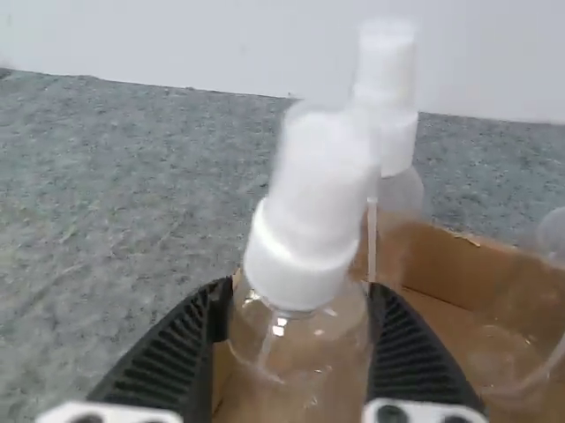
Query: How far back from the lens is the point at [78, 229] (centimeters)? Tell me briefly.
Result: The point at [78, 229] sits about 28.0 cm away.
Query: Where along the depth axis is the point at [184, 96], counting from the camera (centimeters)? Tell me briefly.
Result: The depth is 39.7 cm.
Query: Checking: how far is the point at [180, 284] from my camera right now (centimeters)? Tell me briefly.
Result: Around 24.8 cm.
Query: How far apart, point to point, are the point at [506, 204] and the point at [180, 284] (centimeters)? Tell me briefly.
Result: Straight line: 23.5 cm.
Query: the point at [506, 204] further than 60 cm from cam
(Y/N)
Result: N.
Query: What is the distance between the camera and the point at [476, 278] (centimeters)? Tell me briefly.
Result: Approximately 21.5 cm.
